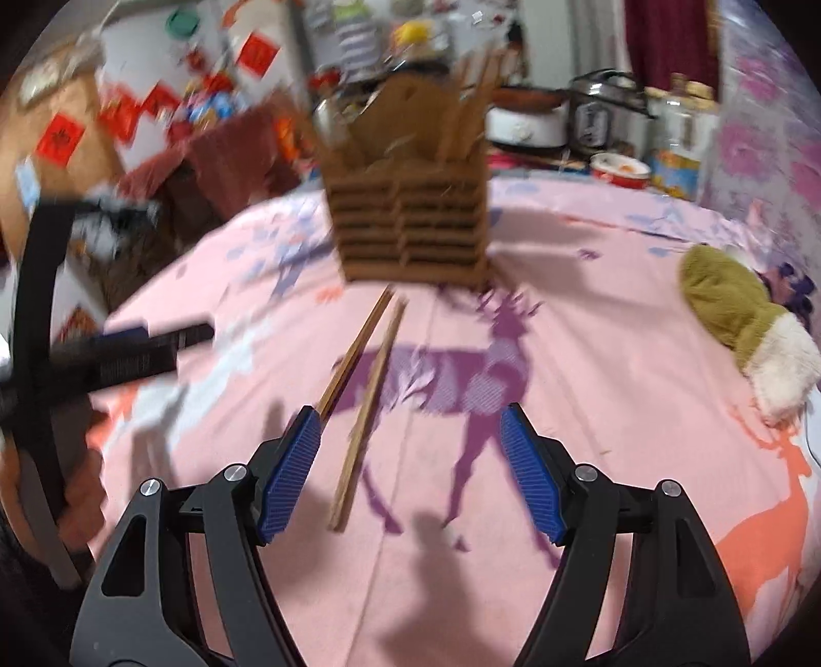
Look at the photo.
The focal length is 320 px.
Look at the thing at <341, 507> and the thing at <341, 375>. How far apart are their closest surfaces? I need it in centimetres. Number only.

1.5

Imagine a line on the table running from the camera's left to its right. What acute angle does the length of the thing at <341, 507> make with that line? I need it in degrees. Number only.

76

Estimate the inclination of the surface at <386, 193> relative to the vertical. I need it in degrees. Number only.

3

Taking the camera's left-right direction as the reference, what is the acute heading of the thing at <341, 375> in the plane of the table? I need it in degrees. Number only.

74

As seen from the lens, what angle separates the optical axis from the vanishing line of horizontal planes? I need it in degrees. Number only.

42

